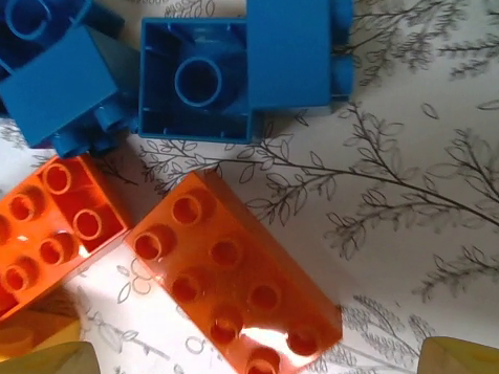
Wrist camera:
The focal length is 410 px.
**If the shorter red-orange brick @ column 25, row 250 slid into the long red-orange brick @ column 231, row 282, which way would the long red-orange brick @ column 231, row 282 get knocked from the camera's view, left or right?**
Right.

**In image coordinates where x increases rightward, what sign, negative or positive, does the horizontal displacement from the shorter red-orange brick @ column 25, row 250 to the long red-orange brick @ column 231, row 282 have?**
Positive.

